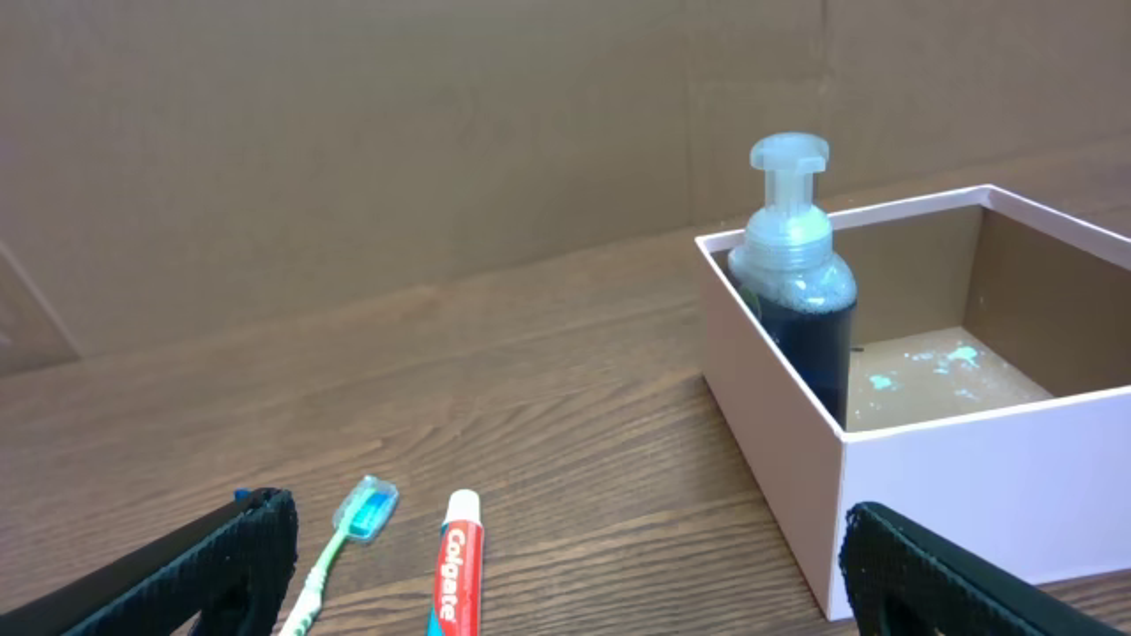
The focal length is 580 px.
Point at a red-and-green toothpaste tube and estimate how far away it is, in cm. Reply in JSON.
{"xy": [456, 601], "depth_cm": 25.9}
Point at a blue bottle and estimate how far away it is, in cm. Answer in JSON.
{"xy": [790, 274], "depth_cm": 27.6}
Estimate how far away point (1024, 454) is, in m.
0.183
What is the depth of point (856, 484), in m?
0.193
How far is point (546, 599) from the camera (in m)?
0.270
